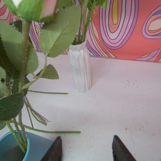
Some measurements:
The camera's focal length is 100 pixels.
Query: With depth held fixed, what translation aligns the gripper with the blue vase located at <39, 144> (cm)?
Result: left by 10.5, down by 12.9
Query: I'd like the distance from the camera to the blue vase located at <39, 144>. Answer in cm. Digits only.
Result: 23.0
